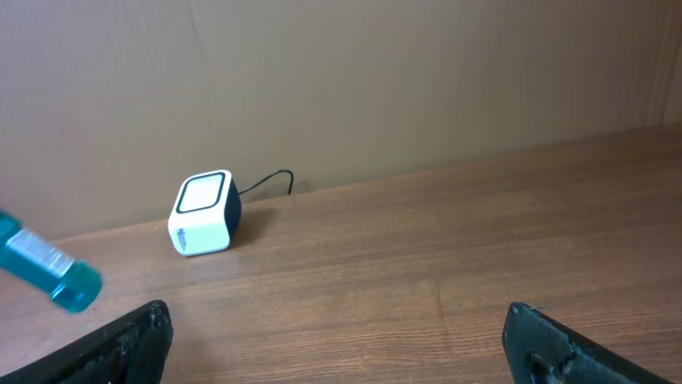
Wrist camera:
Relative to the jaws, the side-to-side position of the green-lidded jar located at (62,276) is 25.7 centimetres to the left.
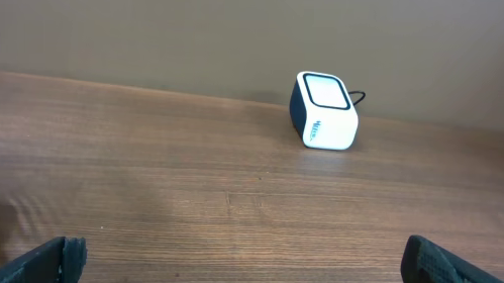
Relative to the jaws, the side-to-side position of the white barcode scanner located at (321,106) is 12.7 centimetres to the right.
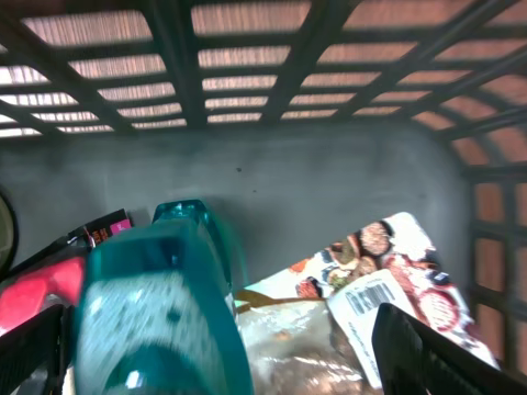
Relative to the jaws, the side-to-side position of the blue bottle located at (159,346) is 1.1 centimetres to the left.
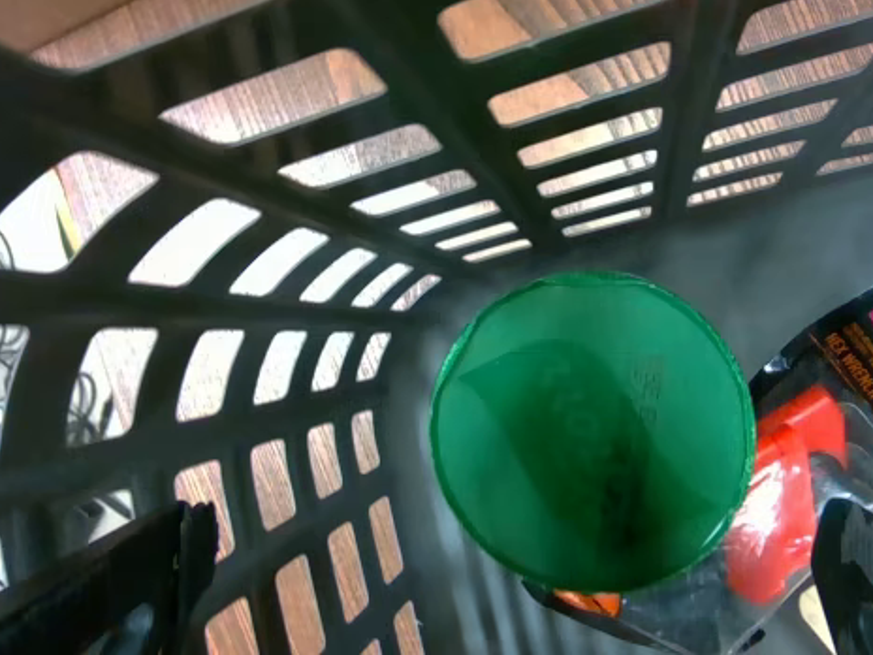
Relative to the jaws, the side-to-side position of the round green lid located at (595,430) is 1.9 centimetres to the right.
